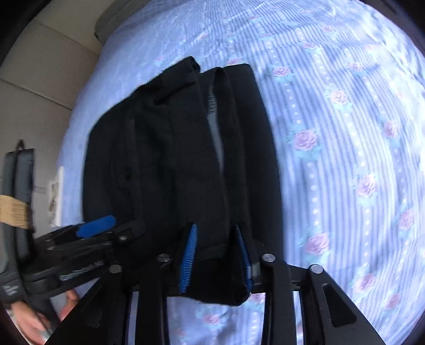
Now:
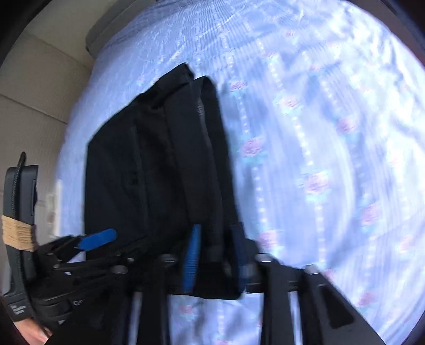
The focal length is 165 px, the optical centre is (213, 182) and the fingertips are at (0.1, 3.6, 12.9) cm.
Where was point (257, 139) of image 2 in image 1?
[310, 131]
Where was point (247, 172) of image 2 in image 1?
[300, 167]
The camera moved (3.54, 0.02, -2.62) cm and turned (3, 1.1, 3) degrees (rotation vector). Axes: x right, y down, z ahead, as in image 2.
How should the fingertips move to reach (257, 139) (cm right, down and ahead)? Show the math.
Match in image 1: (310, 131)
Lens distortion: too large to triangulate
Depth: about 14.5 cm
Right of the camera: about 4.1 cm
Down from the camera: about -4.0 cm
From the fingertips = (right, down, depth) - fingertips = (4.1, -4.0, 14.5) - (0.1, 3.6, 12.9) = (4.0, -7.6, 1.6) cm
Between the fingers? no
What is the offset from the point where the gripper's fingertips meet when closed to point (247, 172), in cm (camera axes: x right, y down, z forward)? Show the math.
Match in image 1: (300, 167)
Lens distortion: too large to triangulate
Depth: about 14.4 cm
Right of the camera = (x - centre x) * depth / focal length = (247 - 213) * 14.4 / 165 = 3.0 cm
Down from the camera = (y - centre y) * depth / focal length = (172 - 182) * 14.4 / 165 = -0.9 cm
From the fingertips = (right, down, depth) - fingertips = (3.0, -0.9, 14.4) - (0.1, 3.6, 12.9) = (2.9, -4.5, 1.5) cm
Between the fingers? no
